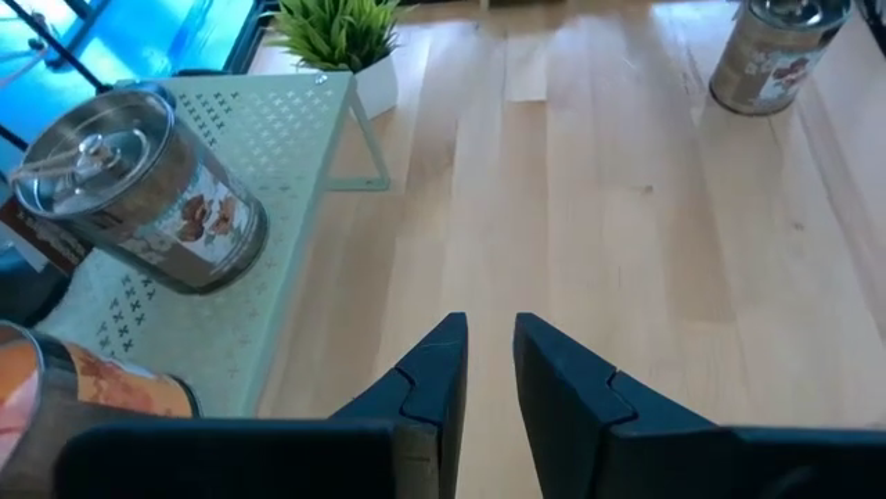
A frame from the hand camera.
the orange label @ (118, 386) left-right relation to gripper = Left
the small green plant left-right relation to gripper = Left
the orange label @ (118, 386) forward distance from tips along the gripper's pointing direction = 0.06 m
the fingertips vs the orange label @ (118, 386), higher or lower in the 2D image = Higher
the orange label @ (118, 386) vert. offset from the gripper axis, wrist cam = Down by 0.06 m
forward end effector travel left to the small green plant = 0.35 m
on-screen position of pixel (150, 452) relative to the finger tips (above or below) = Below
